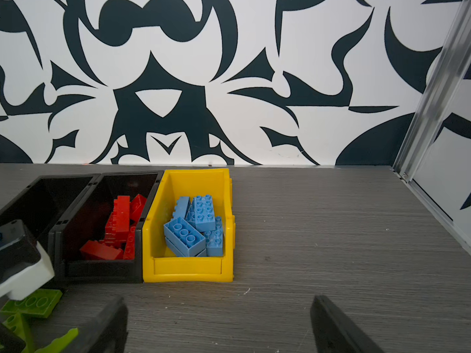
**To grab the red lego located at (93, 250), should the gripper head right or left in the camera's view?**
left

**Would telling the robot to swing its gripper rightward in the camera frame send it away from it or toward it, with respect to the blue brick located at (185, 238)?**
away from it

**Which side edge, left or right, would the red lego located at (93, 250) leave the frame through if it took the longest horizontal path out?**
right

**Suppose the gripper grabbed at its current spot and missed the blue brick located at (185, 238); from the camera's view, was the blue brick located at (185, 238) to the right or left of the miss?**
left

